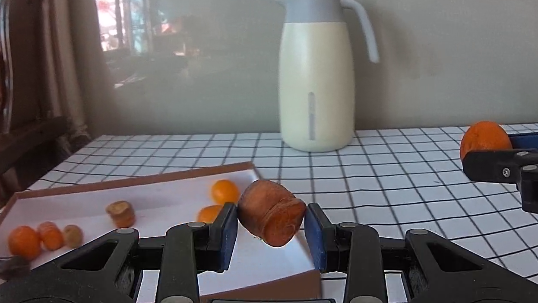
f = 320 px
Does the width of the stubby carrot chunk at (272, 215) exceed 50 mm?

no

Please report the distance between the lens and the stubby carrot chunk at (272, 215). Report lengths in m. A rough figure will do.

approximately 0.14 m

